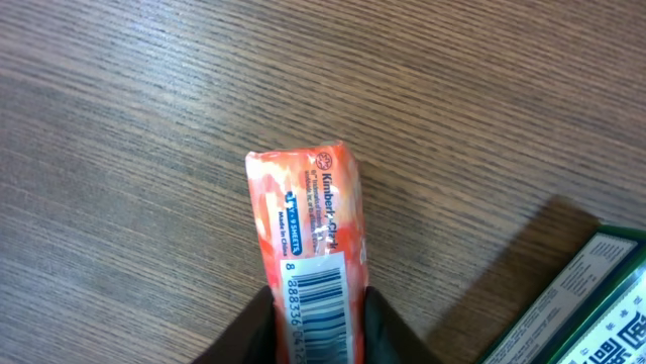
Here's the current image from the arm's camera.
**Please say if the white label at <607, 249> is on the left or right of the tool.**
Right

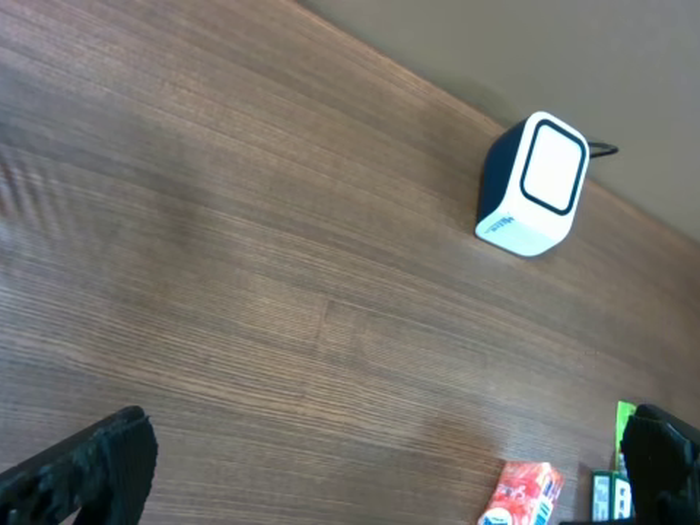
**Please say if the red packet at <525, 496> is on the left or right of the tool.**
Right

